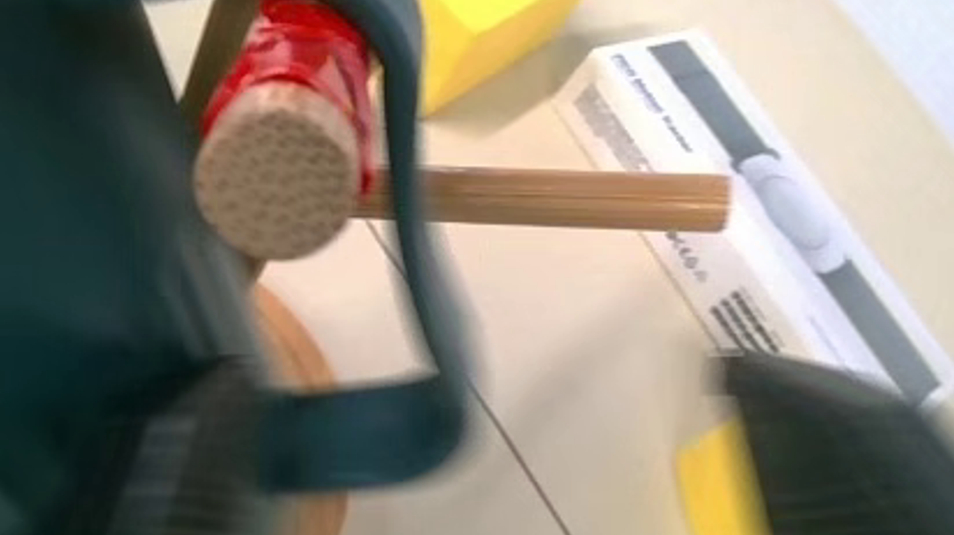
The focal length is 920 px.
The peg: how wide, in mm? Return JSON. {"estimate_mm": 13}
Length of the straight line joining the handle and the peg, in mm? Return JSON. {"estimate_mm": 17}
